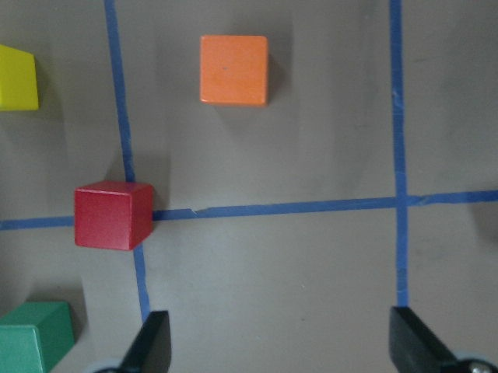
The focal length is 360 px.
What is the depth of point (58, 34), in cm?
32.0
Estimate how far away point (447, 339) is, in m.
0.340
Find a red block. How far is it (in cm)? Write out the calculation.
Pixel: (113, 210)
Edge pixels: (75, 215), (151, 215)
Apparent span = 151 − 75 = 76 px
Actual span ≈ 6.3 cm
Depth = focal length × actual span ÷ apparent span = 360 × 6.3 ÷ 76 = 29.8 cm
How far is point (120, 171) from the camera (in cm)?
33.7
